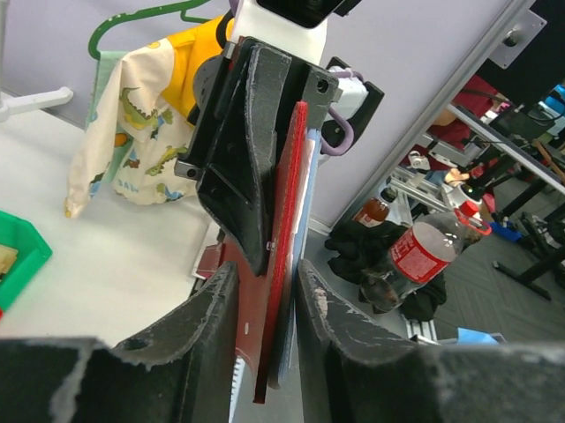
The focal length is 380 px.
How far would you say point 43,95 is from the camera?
86.2cm

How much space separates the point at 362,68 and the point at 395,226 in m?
0.445

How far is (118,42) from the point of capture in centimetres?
83.1

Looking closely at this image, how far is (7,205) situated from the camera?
65.3cm

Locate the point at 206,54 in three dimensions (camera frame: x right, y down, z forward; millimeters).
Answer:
(-112, -231, 554)

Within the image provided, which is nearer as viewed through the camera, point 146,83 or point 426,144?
point 146,83

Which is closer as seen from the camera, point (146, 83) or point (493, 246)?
point (146, 83)

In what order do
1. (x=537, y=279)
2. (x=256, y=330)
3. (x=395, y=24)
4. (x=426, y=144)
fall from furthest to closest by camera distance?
(x=537, y=279) > (x=426, y=144) > (x=395, y=24) > (x=256, y=330)

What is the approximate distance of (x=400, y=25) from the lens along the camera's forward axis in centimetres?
73.7

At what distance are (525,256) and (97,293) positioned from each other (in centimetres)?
410.8

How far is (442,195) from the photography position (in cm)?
151.4

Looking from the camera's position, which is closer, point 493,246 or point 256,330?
point 256,330

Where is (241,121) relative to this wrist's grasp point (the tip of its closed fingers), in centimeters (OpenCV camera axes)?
(-1.7, -7.2, 7.5)

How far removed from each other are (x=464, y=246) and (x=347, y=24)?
514 mm

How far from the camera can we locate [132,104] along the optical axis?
53.3cm

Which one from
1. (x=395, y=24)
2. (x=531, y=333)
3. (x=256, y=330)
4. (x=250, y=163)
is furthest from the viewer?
(x=531, y=333)

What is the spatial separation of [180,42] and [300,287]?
20.23 inches

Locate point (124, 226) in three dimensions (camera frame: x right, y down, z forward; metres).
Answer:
(-0.313, 0.029, 0.741)

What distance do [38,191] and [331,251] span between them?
26.23 inches

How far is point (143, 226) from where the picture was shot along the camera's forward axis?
30.04 inches

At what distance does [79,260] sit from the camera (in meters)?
0.645

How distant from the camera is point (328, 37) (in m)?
0.765

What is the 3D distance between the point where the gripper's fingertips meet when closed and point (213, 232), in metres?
0.701

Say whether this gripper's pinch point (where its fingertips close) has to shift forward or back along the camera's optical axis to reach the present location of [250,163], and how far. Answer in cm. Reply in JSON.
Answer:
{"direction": "forward", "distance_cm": 7.3}

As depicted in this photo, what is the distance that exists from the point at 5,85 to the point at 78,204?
632 millimetres

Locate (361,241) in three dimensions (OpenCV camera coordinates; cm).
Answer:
(19.5, 7.4, 95.7)

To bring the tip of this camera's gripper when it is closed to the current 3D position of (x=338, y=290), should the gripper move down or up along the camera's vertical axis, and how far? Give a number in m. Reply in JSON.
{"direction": "down", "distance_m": 0.165}
